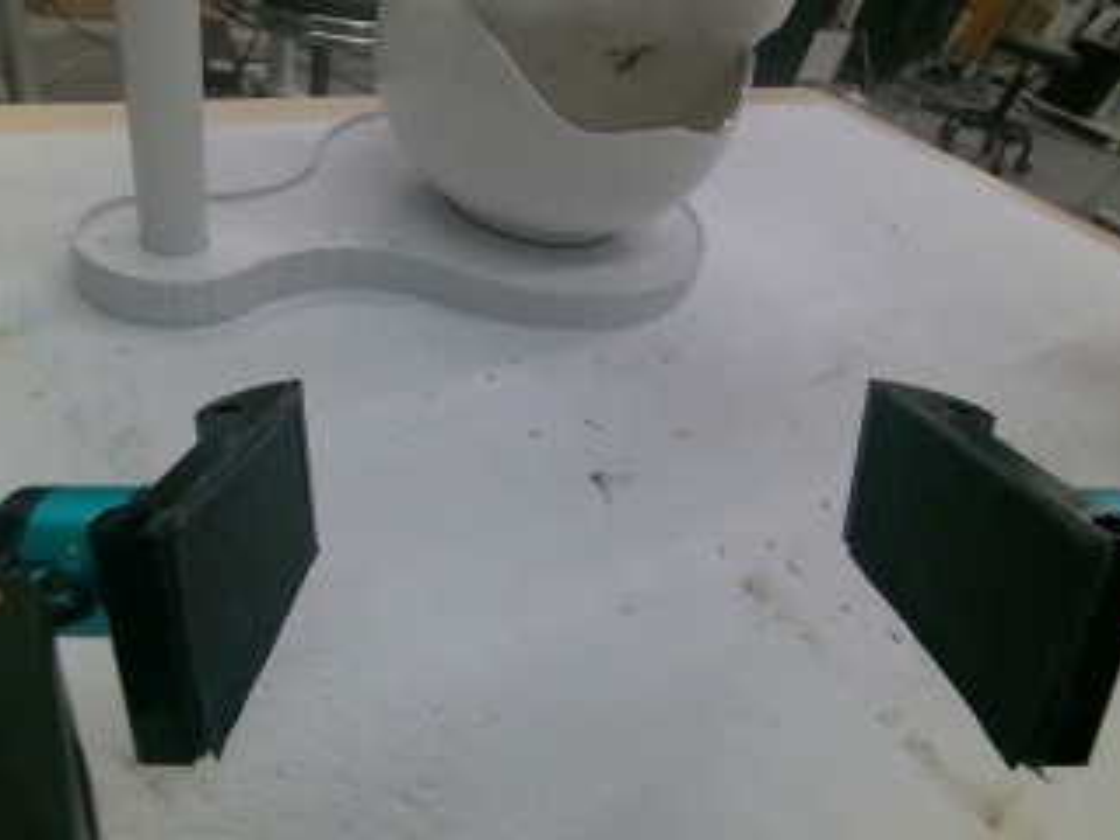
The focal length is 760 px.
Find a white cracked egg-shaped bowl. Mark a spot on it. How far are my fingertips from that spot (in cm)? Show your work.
Where the fingertips would meet: pixel (579, 470), depth ≈ 11.4 cm
White cracked egg-shaped bowl: pixel (526, 141), depth ≈ 24.2 cm
Forward = object depth - fingertip depth = 24.2 - 11.4 = 12.8 cm
Right of the fingertips ≈ -0.6 cm
Down from the fingertips ≈ -9.6 cm
Straight-line distance = √(forward² + right² + down²) = √(12.8² + (-0.6)² + (-9.6)²) = 16.0 cm
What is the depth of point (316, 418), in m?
0.214
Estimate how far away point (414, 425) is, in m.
0.222
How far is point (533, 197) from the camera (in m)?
0.260
